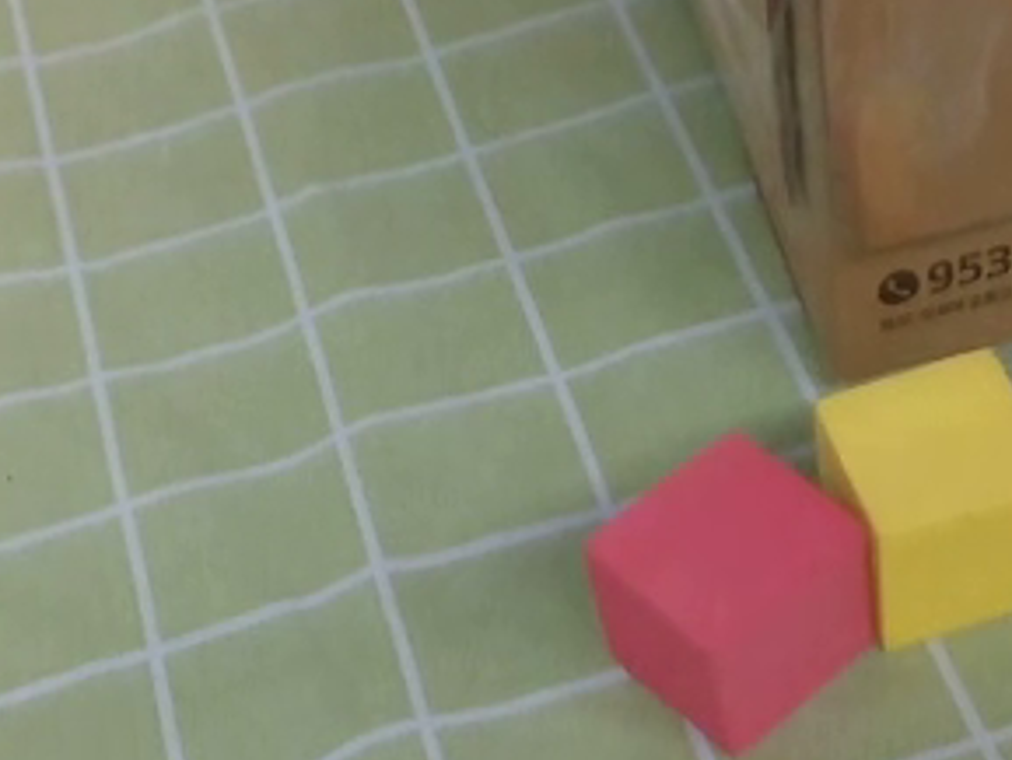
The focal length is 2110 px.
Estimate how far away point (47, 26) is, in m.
0.59
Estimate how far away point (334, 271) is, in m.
0.52
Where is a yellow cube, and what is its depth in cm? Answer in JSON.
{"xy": [940, 495], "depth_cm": 39.6}
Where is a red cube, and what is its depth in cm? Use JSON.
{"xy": [730, 593], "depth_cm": 38.9}
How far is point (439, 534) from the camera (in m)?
0.46
